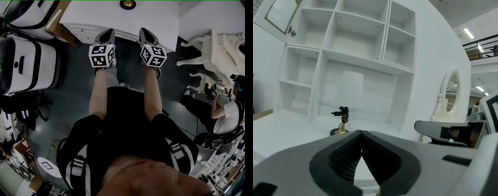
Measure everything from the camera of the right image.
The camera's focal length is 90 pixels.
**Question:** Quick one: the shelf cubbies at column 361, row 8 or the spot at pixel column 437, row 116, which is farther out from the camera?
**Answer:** spot at pixel column 437, row 116

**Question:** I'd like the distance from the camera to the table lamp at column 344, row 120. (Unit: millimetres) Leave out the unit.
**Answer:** 476

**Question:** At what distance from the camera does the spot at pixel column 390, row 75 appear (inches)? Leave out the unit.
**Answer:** 34.6

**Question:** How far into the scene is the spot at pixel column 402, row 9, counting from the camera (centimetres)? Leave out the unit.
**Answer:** 60.8

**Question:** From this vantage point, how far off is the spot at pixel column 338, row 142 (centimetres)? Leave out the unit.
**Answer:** 8.4

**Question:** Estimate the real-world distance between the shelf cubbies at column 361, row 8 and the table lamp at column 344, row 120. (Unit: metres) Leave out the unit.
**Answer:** 1.040

